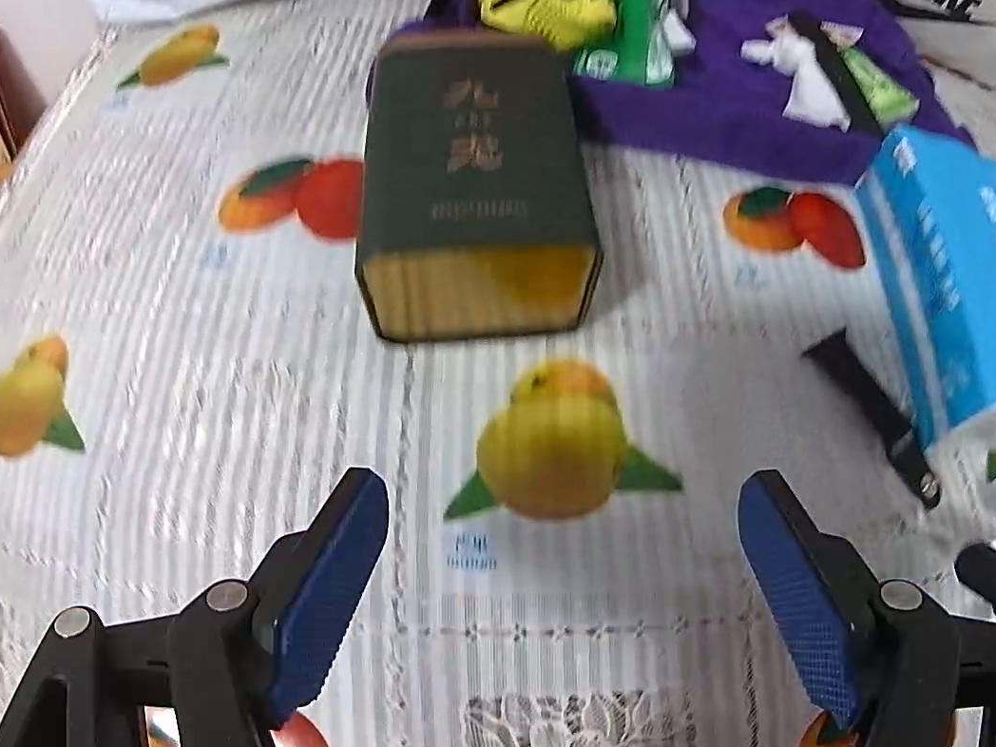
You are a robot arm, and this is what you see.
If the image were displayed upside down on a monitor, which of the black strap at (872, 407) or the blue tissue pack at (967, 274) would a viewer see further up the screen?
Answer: the black strap
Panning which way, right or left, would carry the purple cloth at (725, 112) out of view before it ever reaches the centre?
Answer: left
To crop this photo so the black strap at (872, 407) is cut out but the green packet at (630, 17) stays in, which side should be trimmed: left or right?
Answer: right
